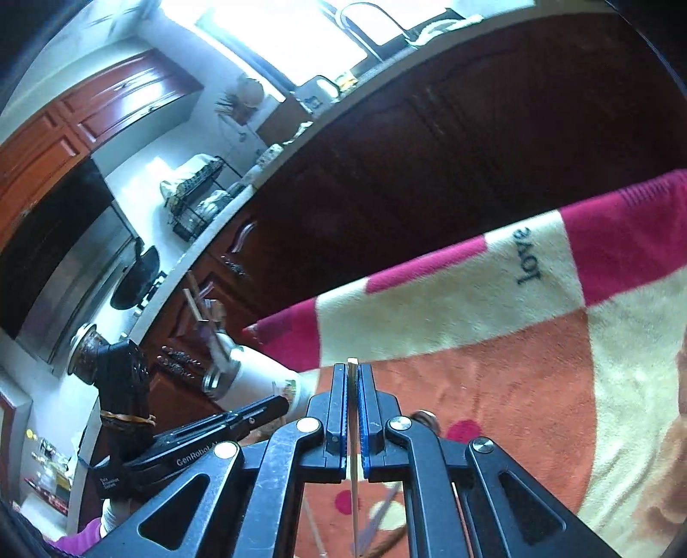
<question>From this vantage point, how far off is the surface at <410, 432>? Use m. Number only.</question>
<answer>0.075</answer>
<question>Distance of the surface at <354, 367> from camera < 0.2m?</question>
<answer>yes</answer>
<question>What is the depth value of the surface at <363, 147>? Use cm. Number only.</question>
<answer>79.2</answer>
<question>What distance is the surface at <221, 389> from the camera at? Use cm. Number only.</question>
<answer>29.3</answer>
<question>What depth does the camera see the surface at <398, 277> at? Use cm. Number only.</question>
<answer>30.6</answer>
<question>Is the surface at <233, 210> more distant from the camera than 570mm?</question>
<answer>yes</answer>
